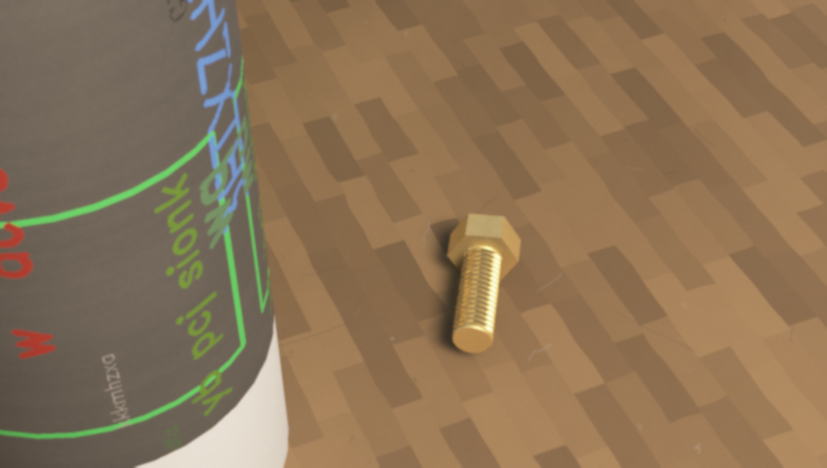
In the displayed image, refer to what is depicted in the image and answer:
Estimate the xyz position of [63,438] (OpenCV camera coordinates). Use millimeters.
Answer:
(-65, 38, 265)

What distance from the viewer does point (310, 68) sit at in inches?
16.82

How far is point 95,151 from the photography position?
0.222m

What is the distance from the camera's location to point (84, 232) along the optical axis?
9.10 inches

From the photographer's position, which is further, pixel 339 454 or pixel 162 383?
pixel 339 454

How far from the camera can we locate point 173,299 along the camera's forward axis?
25.2 centimetres

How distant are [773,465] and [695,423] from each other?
0.79 inches

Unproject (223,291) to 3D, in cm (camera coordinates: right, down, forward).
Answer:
(-3.5, 1.1, 26.4)

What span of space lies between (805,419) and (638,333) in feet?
0.147

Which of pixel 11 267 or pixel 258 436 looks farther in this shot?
pixel 258 436

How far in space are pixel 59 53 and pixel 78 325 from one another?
5.7cm

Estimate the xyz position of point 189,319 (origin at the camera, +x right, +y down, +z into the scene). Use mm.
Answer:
(-41, 15, 258)

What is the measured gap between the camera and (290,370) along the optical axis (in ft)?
1.128

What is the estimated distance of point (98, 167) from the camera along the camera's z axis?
0.224m

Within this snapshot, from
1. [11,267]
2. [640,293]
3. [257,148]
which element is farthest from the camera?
[257,148]

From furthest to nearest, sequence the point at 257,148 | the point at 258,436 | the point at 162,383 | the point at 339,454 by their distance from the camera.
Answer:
the point at 257,148, the point at 339,454, the point at 258,436, the point at 162,383

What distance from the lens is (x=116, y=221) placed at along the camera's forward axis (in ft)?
0.764

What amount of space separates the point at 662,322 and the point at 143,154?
0.547ft

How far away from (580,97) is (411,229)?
0.240ft

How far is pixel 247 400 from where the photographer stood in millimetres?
289

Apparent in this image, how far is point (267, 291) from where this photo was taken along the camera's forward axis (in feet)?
0.949

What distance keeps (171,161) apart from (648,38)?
0.773ft

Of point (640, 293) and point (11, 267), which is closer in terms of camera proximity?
point (11, 267)
